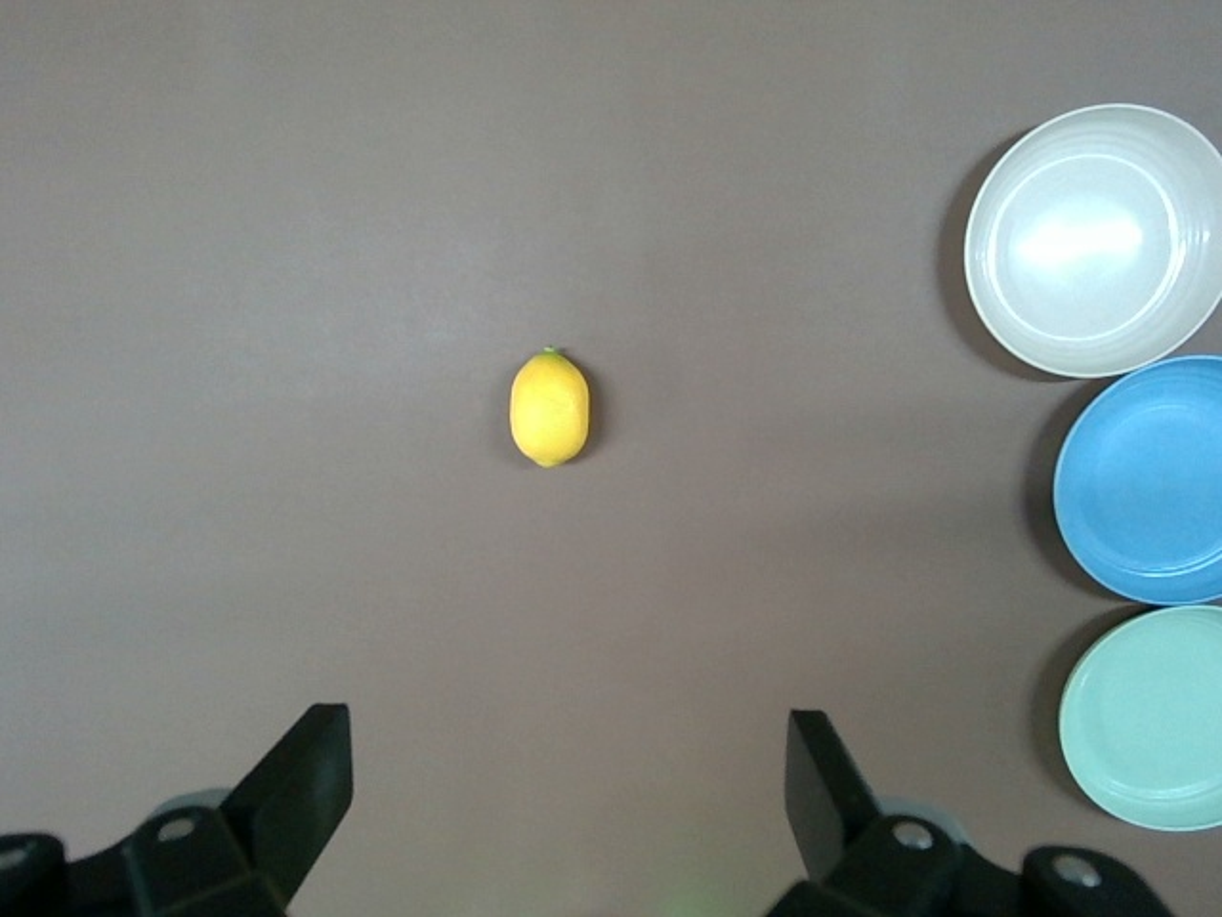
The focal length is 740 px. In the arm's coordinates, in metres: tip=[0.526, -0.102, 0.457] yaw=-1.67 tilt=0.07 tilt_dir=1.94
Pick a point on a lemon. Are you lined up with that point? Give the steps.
Lemon: pixel (548, 400)
Spot straight below the gripper: (640, 474)
Gap right in the picture: about -0.068 m
Gap up in the picture: about 0.065 m
Picture right, in the arm's axes = (cos(yaw), sin(yaw)) = (cos(-1.67), sin(-1.67)) = (-0.099, -0.995)
Picture up, in the arm's axes = (-sin(yaw), cos(yaw)) = (0.995, -0.099)
Move = gap right * picture right + gap up * picture up = -0.068 * (-0.099, -0.995) + 0.065 * (0.995, -0.099) = (0.071, 0.061) m
New position = tip + move = (0.526, -0.102) + (0.071, 0.061) = (0.597, -0.041) m
Length of the move = sqrt(0.071^2 + 0.061^2) = 0.094 m
Lined up (within 0.02 m)? 0.094 >= 0.02, so no
